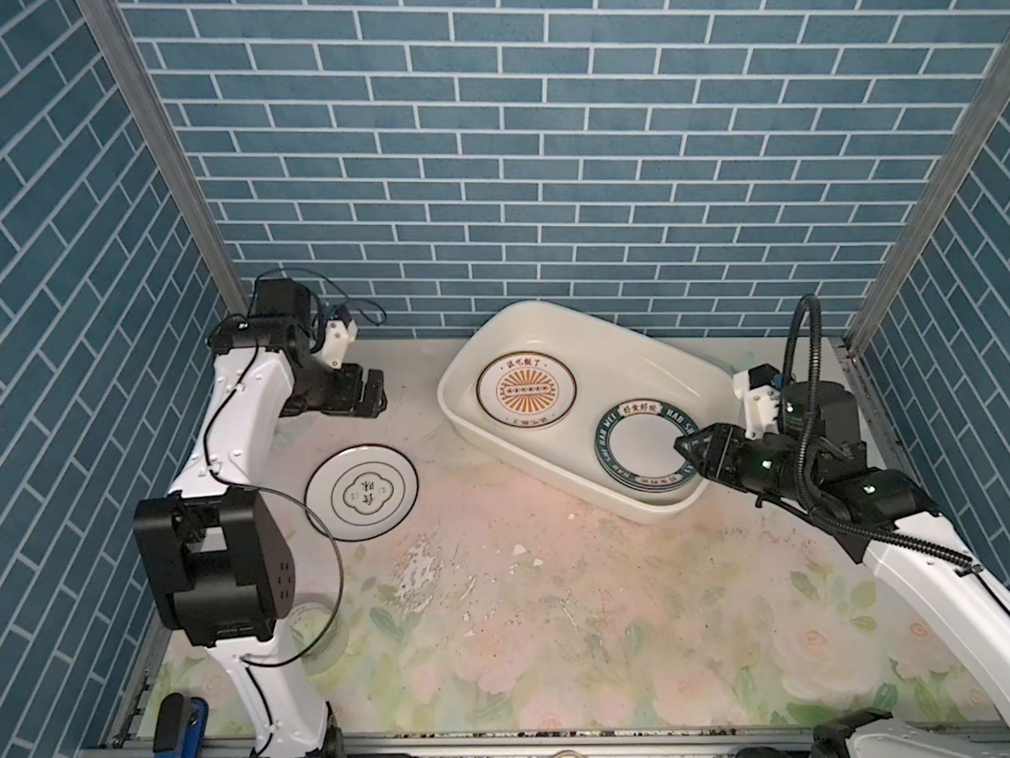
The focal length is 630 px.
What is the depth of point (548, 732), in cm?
81.7
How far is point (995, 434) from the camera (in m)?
0.903
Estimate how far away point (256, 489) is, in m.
0.503
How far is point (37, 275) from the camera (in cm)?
71.7
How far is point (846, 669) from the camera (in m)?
0.850
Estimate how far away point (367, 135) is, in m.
0.943
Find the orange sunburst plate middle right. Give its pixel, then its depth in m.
(521, 390), 1.137 m
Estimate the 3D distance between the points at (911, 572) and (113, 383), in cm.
94.7
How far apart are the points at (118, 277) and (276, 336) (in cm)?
39.1
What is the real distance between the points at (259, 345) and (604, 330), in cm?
65.9
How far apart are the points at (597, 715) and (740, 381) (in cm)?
46.5
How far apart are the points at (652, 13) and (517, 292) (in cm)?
50.8
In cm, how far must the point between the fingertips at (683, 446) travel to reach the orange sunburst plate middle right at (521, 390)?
40.9
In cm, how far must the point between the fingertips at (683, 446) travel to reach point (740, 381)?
11.1
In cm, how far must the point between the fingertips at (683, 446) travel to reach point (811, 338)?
25.9
